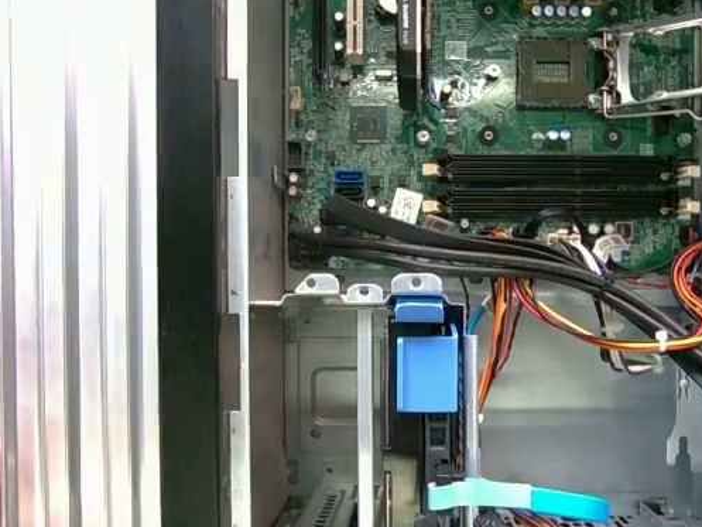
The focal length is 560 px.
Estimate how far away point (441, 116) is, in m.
0.332
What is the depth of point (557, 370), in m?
0.355
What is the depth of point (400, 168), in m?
0.332
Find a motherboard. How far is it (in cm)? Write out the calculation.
Pixel: (442, 101)
Endpoints: (288, 112), (692, 122)
Span in the image = √((692 − 288)² + (122 − 112)²) = 404 px
True span ≈ 24.2 cm
Distance from the camera = focal length × true span / span in the image = 560 × 24.2 / 404 = 33.5 cm
